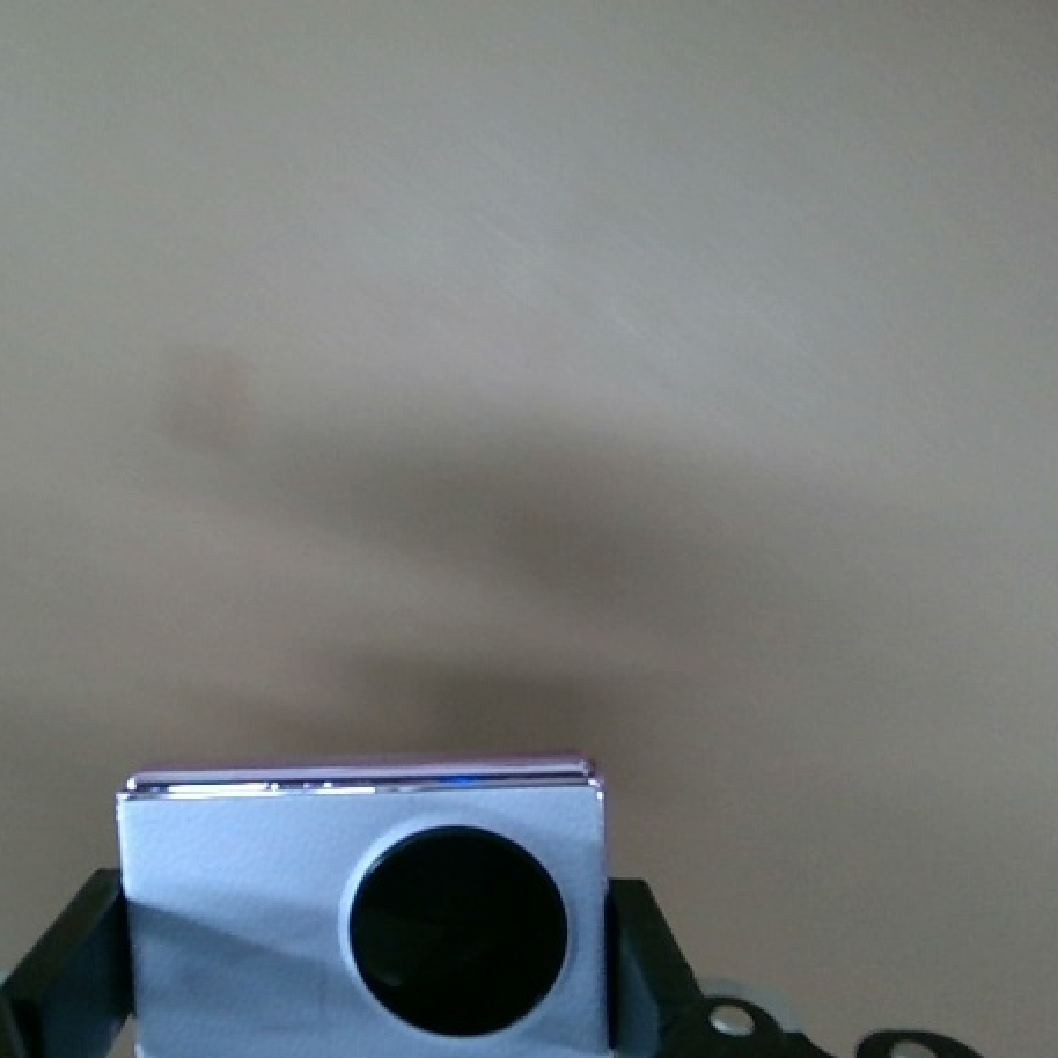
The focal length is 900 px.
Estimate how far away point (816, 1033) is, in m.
0.283
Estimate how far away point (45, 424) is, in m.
0.277
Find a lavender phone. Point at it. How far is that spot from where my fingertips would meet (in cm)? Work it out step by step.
Where the fingertips would meet: at (372, 905), depth ≈ 16.4 cm
Lavender phone: at (364, 927), depth ≈ 13.7 cm
Ahead = object depth - fingertip depth = 13.7 - 16.4 = -2.7 cm
Right of the fingertips ≈ 0.0 cm
Down from the fingertips ≈ -0.7 cm
Total distance = √(ahead² + right² + down²) = √((-2.7)² + 0.0² + (-0.7)²) = 2.8 cm
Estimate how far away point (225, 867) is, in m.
0.140
